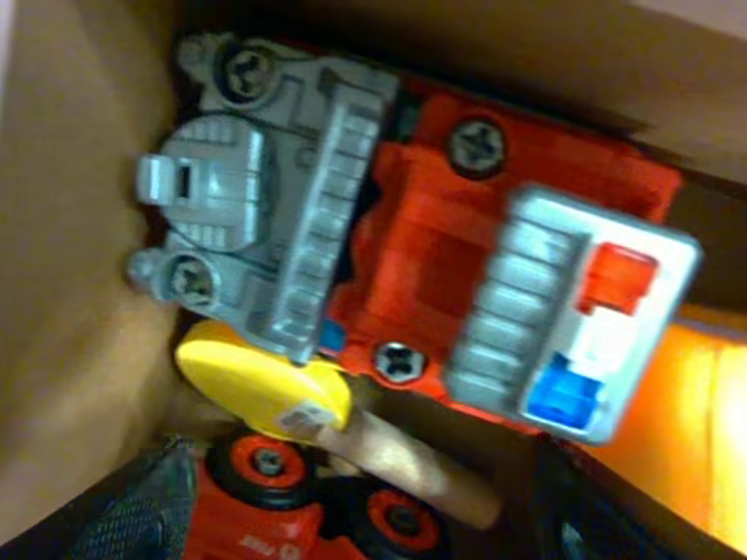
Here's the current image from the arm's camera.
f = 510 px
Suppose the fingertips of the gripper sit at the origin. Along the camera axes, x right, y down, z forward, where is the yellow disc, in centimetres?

[-2.6, -0.4, 4.0]

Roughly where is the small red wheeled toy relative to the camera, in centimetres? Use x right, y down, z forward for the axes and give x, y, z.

[-2.4, 5.8, 13.9]

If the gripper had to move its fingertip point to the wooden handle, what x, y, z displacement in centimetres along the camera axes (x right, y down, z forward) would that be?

[1.4, 2.2, 5.0]

